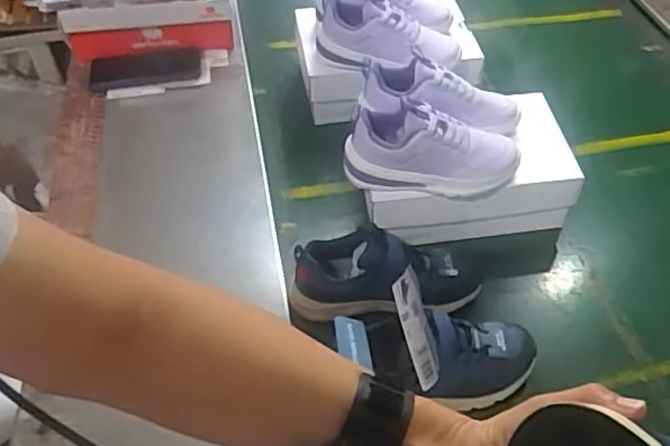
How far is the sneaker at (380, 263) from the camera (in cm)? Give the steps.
Opposite edges: (289, 292), (480, 276)
Physical size across the line of sight ≈ 21.9 cm
Size in the image = √((480 − 289)² + (292 − 276)²) = 192 px
Focal length ≈ 630 px
Distance = focal length × physical size / size in the image = 630 × 21.9 / 192 = 71.9 cm
